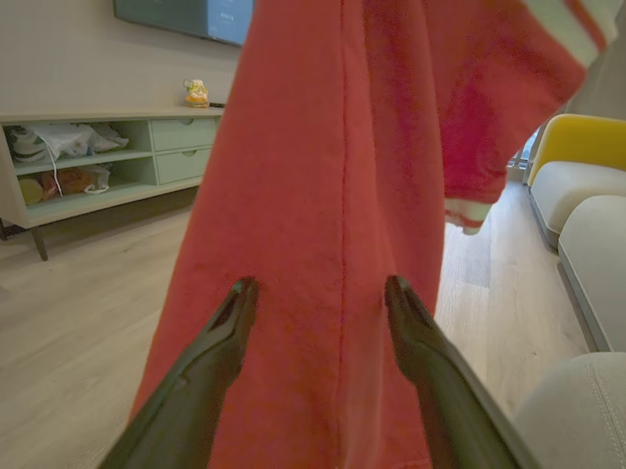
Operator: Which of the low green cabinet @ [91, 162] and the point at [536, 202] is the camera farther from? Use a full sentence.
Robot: Of the low green cabinet @ [91, 162] and the point at [536, 202], the one with the larger depth is the point at [536, 202].
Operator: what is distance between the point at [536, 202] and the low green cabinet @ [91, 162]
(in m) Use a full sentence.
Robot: The actual distance between the point at [536, 202] and the low green cabinet @ [91, 162] is close to 2.41m.
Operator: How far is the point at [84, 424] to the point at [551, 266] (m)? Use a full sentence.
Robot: The Euclidean distance from the point at [84, 424] to the point at [551, 266] measures 1.73m.
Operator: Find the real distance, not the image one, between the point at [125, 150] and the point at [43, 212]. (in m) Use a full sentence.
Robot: The vector from the point at [125, 150] to the point at [43, 212] has a length of 0.43m.
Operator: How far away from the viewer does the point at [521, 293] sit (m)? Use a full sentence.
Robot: The estimated depth of the point at [521, 293] from the camera is 1.19m.
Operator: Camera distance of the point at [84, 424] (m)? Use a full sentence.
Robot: The point at [84, 424] has a depth from the camera of 0.63m.
